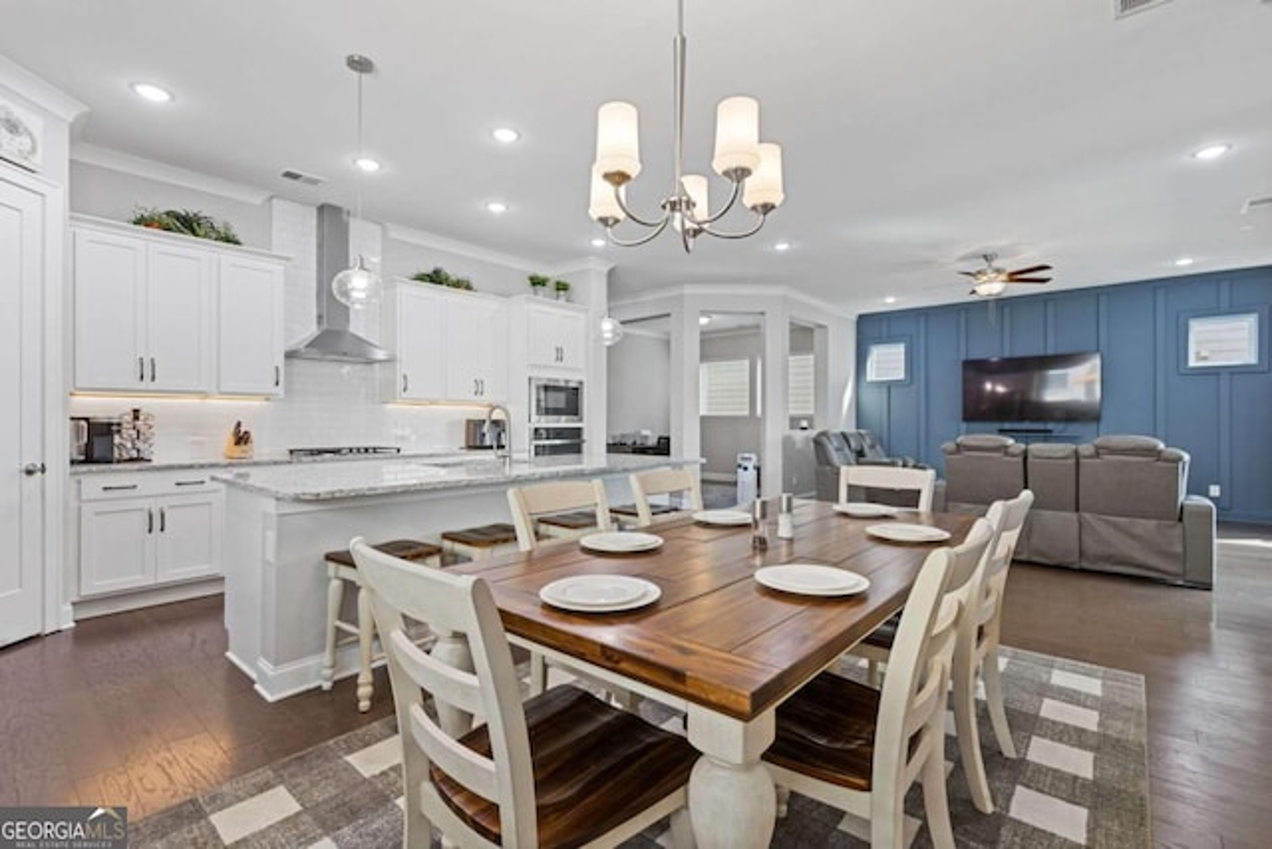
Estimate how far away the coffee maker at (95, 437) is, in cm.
368.9
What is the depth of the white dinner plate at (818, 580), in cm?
145.9
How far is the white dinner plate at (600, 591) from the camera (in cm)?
135.0
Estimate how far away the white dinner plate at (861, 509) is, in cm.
250.8
